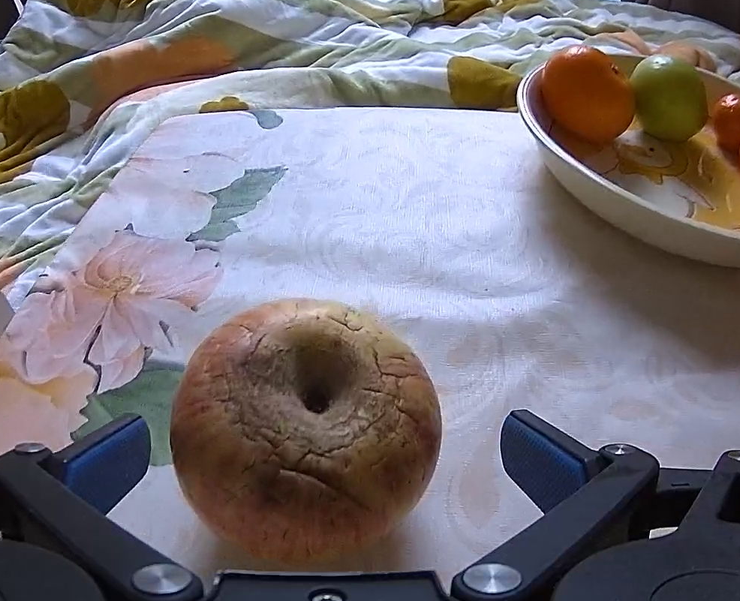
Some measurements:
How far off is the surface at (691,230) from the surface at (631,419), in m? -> 0.080 metres.
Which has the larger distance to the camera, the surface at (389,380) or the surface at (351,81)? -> The surface at (351,81).
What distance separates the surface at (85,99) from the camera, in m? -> 0.760 metres.
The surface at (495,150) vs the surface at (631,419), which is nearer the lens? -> The surface at (631,419).
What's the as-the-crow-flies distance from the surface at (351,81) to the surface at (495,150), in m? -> 0.462 metres.
